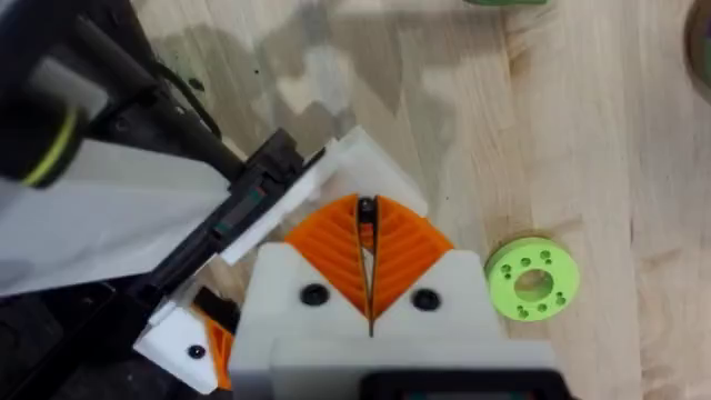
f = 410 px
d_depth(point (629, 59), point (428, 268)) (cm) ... 19.1
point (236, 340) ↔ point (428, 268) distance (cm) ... 7.1
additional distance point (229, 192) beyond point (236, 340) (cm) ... 6.1
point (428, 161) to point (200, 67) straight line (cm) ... 21.6
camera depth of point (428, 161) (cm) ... 37.4
